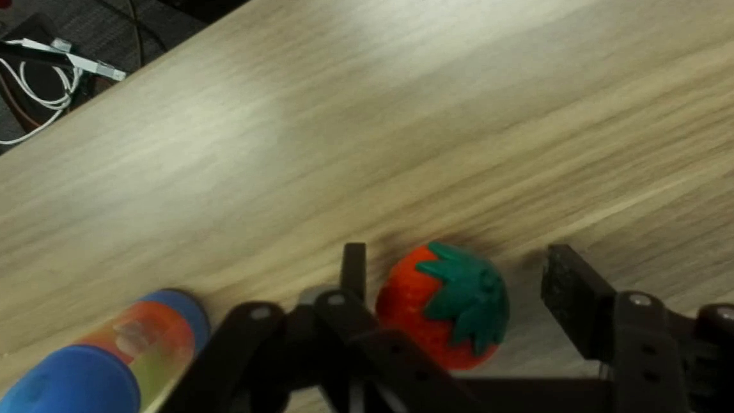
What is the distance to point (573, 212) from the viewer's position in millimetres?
173

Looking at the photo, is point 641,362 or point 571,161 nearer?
point 641,362

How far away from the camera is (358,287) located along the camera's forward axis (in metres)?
0.132

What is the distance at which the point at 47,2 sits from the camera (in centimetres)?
126.8

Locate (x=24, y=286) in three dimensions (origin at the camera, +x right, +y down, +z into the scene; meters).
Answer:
(-0.147, 0.034, 0.203)

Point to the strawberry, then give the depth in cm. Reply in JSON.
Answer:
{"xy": [442, 307], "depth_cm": 14.8}

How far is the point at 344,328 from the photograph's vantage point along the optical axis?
0.357 ft

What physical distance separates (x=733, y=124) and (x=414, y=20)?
0.117 m

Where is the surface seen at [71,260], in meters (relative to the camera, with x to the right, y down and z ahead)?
(-0.124, 0.023, 0.198)

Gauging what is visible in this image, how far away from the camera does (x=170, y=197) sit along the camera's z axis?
7.43 inches

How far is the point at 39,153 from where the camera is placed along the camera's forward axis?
7.53 inches

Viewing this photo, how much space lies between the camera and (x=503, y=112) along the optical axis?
0.169 metres

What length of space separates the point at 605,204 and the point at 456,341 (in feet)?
0.250

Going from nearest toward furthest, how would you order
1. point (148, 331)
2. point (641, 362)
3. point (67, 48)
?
point (641, 362), point (148, 331), point (67, 48)

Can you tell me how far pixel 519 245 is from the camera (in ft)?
0.581

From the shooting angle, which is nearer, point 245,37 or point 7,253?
point 245,37

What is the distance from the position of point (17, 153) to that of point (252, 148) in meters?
0.098

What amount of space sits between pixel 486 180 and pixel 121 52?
4.515 ft
